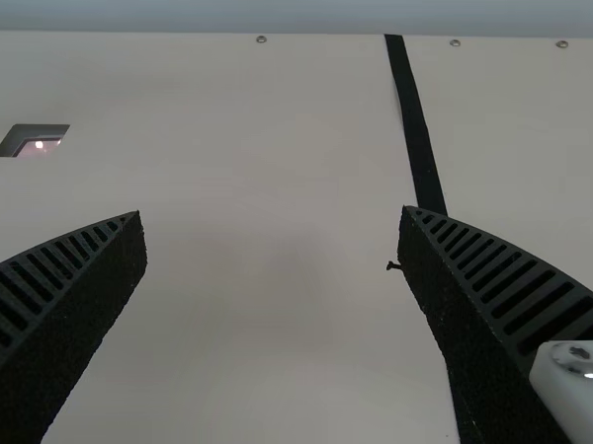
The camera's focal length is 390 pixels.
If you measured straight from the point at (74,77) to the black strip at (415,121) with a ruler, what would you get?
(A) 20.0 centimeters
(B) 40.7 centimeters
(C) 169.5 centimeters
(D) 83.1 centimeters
B
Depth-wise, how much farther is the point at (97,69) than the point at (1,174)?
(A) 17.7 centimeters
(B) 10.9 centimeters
B
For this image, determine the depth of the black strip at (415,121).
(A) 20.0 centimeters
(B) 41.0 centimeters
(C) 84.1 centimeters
B
